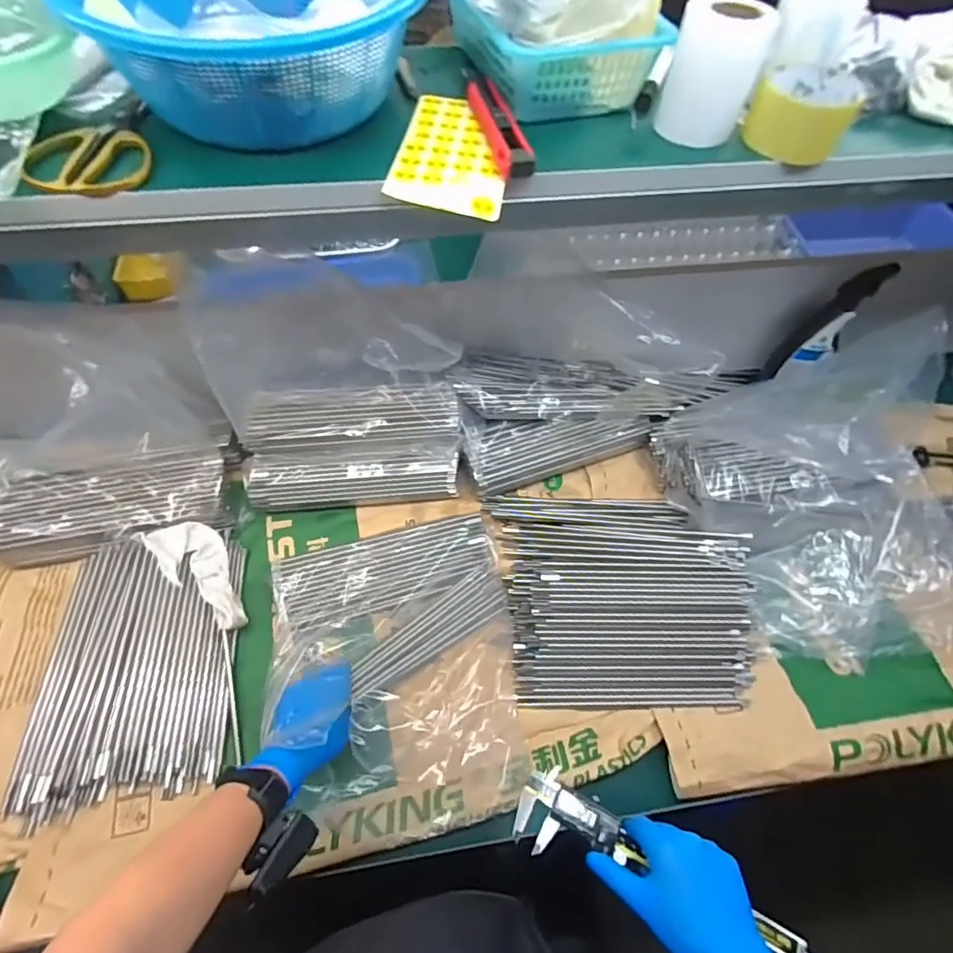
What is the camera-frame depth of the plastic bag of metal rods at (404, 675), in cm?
62.5
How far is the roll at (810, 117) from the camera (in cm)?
45.7
